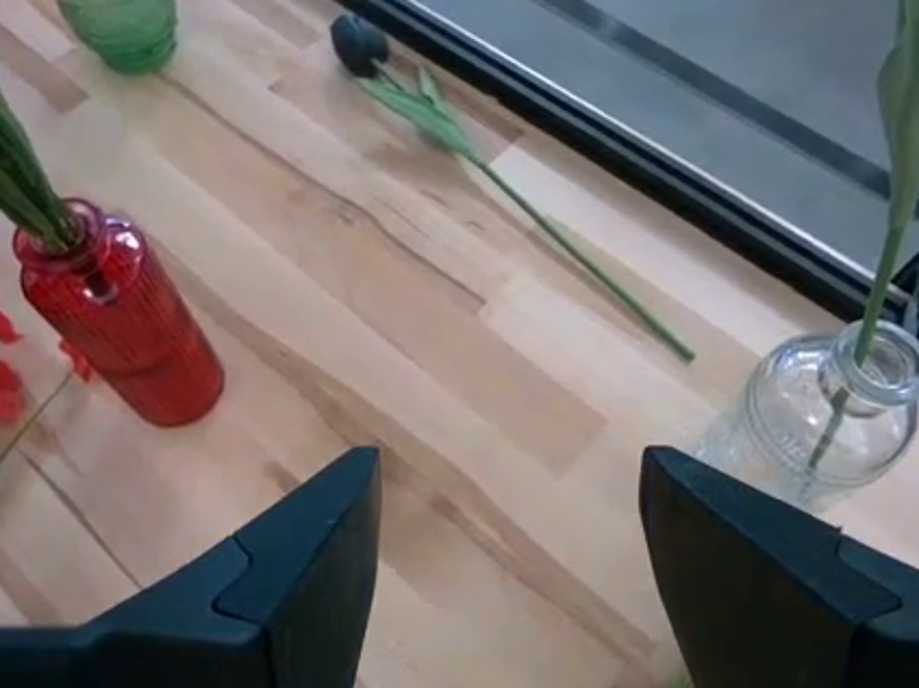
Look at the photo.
If this picture were projected onto a screen, which side would the red vase be on for the audience in front: right or left?
A: right
B: left
B
Which way must the camera pan, right or left, for the red vase to leave the frame without ever passing the middle?
A: left
B: right
B
